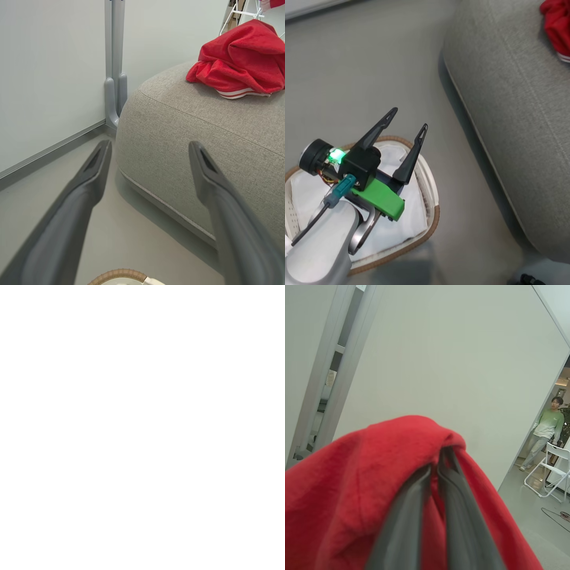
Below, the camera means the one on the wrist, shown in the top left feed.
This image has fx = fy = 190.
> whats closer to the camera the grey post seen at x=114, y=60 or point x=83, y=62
point x=83, y=62
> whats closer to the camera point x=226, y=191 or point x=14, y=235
point x=226, y=191
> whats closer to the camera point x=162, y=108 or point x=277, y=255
point x=277, y=255
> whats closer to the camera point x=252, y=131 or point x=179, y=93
point x=252, y=131
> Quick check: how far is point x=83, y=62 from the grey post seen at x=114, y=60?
approx. 13.3 cm
